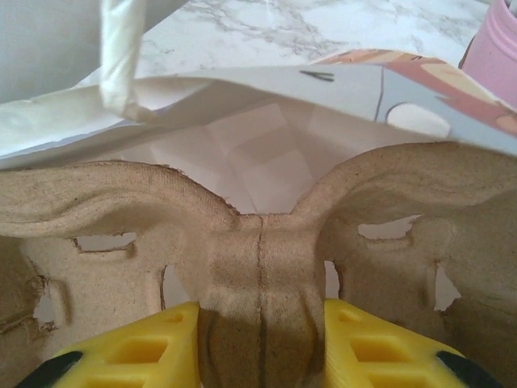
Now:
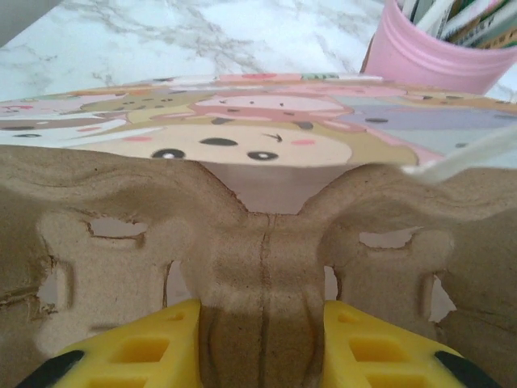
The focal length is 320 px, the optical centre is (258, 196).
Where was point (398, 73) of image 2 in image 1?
[496, 72]
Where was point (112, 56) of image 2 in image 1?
[218, 51]
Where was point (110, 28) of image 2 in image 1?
[219, 27]
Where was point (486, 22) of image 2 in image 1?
out of view
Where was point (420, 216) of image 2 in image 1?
moved
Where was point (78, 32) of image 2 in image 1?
[193, 30]
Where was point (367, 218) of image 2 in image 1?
moved
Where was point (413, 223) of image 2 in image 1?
moved
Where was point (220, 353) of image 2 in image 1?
moved
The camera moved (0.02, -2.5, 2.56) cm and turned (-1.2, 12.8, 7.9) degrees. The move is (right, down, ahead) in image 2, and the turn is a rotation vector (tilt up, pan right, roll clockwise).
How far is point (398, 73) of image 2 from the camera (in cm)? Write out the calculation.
Same point in image 1: (496, 72)
Lens distortion: small
Without the rotation = (496, 72) rotated by (1.2, -12.8, -7.9) degrees = (384, 56)
Disparity in y = 56 - 73 = -17 px
Pixels from centre = 56 - 196 = -140 px
Depth = (focal length * move down - pixels from centre * move ahead) / disparity = (320 * (-2.5) - (-140) * 2.56) / (-17) = (-800 - (-358.4)) / (-17) = -441.6 / (-17) = 26.0 cm
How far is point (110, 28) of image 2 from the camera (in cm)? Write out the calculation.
Same point in image 1: (219, 27)
Lens distortion: small
Without the rotation = (219, 27) rotated by (1.2, -12.8, -7.9) degrees = (117, 20)
Disparity in y = 20 - 28 = -8 px, too small to triangulate
Depth by eye: about 44.9 cm
